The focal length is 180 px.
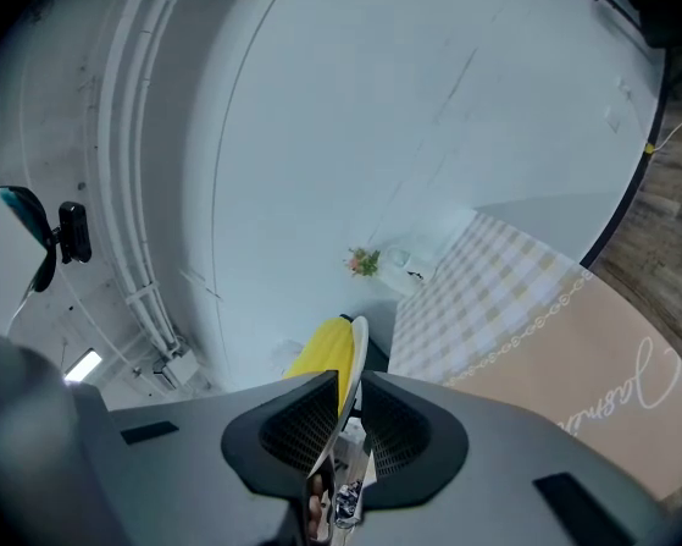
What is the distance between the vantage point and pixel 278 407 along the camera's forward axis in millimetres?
63

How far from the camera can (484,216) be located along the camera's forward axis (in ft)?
1.712

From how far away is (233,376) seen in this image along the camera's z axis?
9.252 ft

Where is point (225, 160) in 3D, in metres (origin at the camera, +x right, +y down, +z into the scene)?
(-0.734, -0.707, 0.969)

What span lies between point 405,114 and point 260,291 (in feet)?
4.667

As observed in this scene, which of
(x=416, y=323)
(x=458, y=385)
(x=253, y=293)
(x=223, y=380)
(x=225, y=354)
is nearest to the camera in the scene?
(x=458, y=385)

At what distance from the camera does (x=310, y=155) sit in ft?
2.627

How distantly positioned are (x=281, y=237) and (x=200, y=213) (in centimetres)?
82.3

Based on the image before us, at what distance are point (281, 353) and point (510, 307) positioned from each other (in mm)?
1662

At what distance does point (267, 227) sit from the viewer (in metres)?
1.080

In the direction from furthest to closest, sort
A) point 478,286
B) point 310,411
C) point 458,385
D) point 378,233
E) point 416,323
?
point 378,233, point 416,323, point 478,286, point 458,385, point 310,411

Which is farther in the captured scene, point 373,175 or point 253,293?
point 253,293

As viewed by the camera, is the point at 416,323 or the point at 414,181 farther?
the point at 414,181

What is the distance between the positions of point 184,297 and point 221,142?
6.968 feet

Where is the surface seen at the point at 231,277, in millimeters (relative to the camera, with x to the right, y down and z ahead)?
(-935, 37, 1457)

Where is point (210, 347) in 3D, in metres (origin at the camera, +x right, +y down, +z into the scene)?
(-2.143, 1.192, 2.558)

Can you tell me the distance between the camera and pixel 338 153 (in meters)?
0.756

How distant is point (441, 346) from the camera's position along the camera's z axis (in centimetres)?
41.7

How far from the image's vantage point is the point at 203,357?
3.098 metres

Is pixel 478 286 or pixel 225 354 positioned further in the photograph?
pixel 225 354

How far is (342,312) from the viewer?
1188 mm

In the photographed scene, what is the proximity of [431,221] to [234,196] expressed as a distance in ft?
3.790

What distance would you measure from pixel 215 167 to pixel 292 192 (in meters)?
0.651
